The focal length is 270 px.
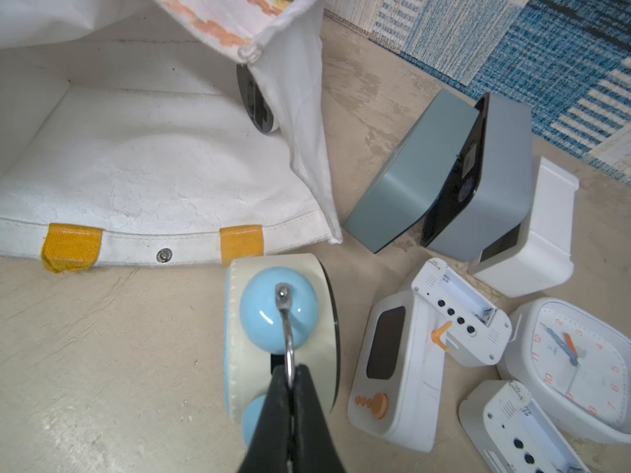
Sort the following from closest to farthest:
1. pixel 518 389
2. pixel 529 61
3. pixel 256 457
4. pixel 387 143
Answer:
pixel 256 457 < pixel 518 389 < pixel 387 143 < pixel 529 61

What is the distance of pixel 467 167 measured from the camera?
27.3cm

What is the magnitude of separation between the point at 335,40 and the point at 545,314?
46.9cm

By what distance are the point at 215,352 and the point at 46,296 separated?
15.1 centimetres

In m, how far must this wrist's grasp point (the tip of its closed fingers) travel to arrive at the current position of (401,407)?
0.115

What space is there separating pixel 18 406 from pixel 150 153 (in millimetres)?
221

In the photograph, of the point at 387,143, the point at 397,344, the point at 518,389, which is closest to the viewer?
the point at 397,344

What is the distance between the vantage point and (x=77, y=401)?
0.183m

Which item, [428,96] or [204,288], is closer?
[204,288]

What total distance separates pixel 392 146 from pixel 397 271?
0.172m

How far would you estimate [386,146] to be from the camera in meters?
0.370

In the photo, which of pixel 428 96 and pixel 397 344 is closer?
pixel 397 344

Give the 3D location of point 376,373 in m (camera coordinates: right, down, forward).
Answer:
(0.046, 0.098, 0.211)

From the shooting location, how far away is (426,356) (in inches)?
7.81

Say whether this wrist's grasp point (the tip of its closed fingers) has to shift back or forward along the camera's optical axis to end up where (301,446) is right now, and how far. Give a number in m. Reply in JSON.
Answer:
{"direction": "back", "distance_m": 0.032}

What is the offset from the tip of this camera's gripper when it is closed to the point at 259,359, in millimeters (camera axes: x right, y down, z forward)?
(-17, 1, 21)

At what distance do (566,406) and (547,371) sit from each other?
0.026m

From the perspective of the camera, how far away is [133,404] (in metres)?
0.190

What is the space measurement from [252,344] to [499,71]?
1.822ft

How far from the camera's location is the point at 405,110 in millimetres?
414

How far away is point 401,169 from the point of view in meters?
0.212

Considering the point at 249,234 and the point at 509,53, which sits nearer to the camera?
the point at 249,234

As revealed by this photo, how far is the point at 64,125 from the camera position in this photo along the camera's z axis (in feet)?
0.846

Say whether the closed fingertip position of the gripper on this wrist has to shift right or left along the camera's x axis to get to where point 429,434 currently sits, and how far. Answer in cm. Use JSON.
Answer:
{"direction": "right", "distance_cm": 8.2}

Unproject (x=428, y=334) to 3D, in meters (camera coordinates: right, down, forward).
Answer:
(0.082, 0.067, 0.206)

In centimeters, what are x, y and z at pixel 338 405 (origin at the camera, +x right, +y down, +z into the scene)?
(1.8, 13.1, 22.5)

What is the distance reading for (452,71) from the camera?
489mm
